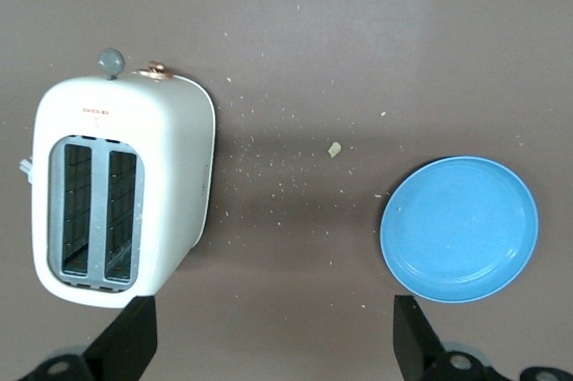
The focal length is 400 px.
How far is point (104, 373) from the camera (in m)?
0.113
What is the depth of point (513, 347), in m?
0.562
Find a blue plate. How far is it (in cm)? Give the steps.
Location: (459, 230)
Opposite edges: (381, 229), (537, 229)
Size in pixels = 537 - 381 = 156 px
Actual size ≈ 19.6 cm
Depth = focal length · actual size / size in pixels = 400 · 19.6 / 156 = 50.3 cm
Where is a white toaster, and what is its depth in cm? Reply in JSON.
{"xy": [119, 170], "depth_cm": 37.3}
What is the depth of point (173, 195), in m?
0.376
